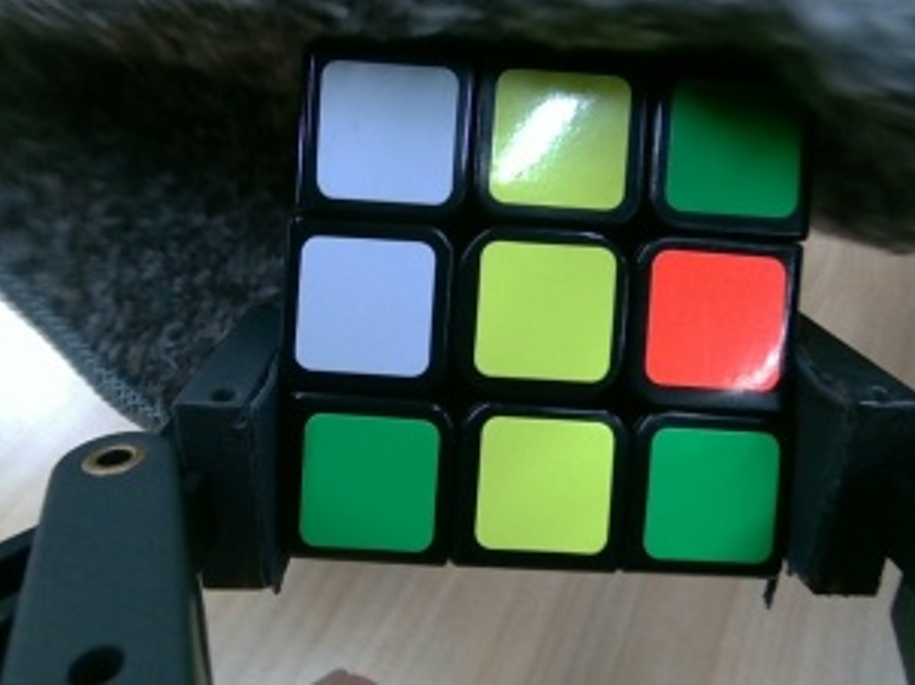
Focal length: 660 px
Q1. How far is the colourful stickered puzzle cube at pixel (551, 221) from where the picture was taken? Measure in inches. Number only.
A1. 3.2

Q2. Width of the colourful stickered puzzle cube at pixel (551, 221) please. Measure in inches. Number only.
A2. 2.5

